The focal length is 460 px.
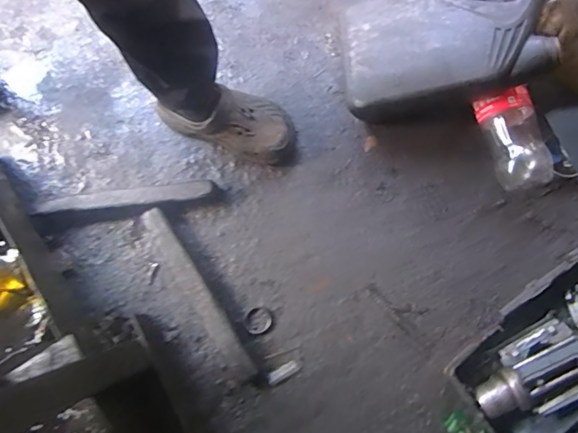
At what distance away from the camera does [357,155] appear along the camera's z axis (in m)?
0.84

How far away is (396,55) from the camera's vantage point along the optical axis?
0.73 m

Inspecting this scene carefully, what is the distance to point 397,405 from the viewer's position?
0.75 meters

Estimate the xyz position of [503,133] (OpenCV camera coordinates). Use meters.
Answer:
(0.363, -0.140, 0.743)

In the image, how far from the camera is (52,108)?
0.91 metres

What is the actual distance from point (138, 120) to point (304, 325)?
497 mm

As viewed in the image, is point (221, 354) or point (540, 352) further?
point (221, 354)

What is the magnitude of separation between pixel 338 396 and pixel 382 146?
44.1 cm

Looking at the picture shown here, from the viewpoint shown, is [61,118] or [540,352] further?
[61,118]

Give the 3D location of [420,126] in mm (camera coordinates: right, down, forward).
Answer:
(254, -174, 860)

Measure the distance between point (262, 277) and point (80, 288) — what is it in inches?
12.49

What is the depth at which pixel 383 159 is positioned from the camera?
837 mm

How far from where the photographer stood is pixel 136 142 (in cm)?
88.5

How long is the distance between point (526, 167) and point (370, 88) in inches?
12.03

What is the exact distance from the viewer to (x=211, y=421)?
779 millimetres

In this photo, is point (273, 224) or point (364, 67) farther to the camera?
point (273, 224)

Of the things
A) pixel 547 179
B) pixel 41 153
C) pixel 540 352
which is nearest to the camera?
pixel 540 352

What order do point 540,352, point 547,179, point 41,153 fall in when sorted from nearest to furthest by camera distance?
point 540,352
point 547,179
point 41,153

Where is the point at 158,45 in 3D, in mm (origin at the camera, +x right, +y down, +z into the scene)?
(-181, -239, 636)

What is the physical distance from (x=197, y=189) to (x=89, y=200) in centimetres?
18.6

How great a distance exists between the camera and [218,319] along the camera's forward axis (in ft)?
2.57

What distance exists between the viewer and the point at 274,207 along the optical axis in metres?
0.85

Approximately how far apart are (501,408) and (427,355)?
13.3cm
